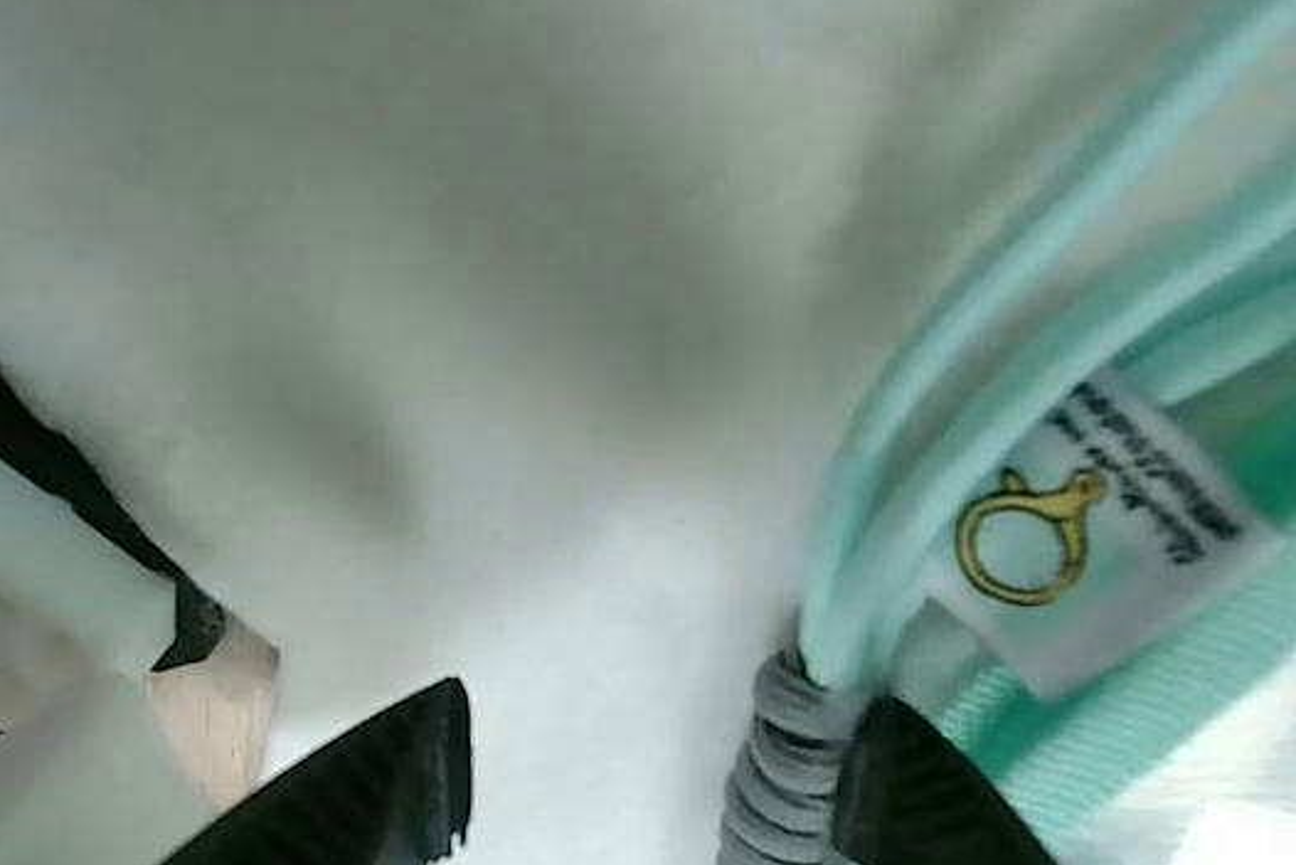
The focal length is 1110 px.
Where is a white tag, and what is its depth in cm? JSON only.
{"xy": [1100, 528], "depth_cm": 12.3}
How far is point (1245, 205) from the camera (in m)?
0.110
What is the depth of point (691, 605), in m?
0.142
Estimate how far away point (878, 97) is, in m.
0.113
